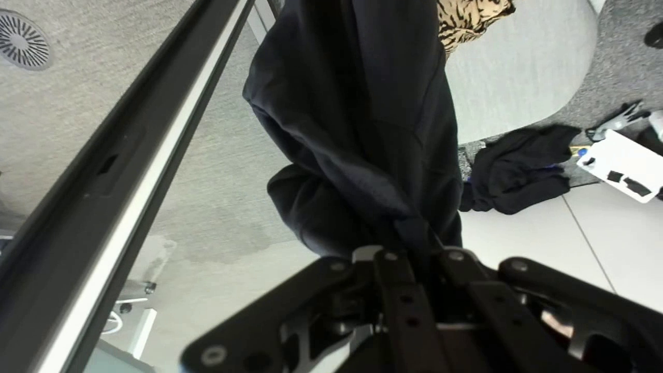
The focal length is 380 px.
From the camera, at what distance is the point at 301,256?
213.9 cm

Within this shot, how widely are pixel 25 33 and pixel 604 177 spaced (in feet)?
7.562

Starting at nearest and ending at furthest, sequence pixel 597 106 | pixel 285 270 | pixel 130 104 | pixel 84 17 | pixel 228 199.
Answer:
pixel 130 104, pixel 84 17, pixel 597 106, pixel 228 199, pixel 285 270

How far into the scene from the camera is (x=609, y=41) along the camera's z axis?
129.6cm

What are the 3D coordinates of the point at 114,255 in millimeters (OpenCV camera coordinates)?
(-236, 72, 409)

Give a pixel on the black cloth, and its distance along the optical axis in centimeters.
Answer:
[358, 119], 17.3 centimeters

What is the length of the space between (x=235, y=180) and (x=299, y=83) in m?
1.645

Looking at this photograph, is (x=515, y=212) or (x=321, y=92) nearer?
(x=321, y=92)

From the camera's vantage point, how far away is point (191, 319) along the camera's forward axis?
2558 millimetres

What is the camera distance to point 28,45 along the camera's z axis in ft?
4.429

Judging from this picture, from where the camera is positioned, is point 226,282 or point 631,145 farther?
point 226,282

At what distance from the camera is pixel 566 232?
64.38 inches

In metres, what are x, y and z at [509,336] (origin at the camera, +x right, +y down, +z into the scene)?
(0.039, 0.033, 0.084)

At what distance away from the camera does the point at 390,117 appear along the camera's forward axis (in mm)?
171

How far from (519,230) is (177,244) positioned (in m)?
1.753

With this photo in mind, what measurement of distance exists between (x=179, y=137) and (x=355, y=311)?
0.534 metres

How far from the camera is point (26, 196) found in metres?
1.900

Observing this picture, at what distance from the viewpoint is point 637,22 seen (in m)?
1.248
